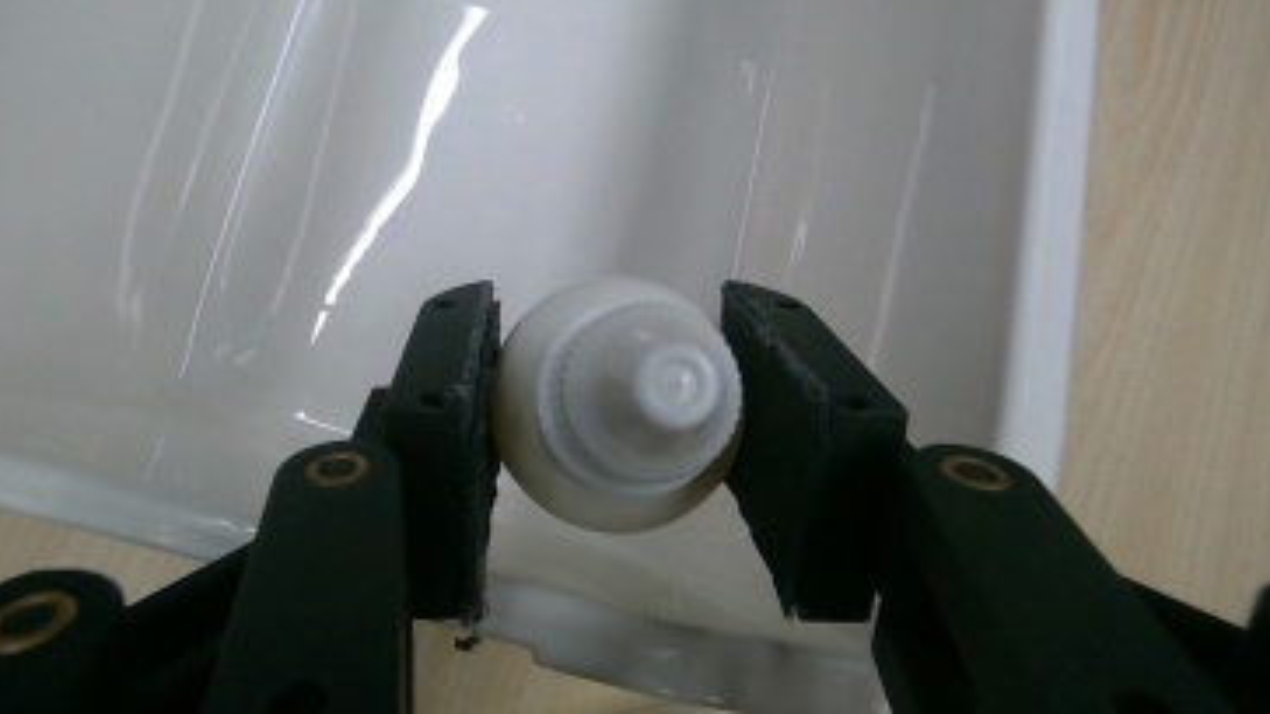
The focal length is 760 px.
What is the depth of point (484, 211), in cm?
22.7
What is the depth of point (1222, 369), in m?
0.216
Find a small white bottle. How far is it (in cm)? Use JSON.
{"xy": [617, 432], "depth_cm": 8.1}
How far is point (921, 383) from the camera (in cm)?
21.6
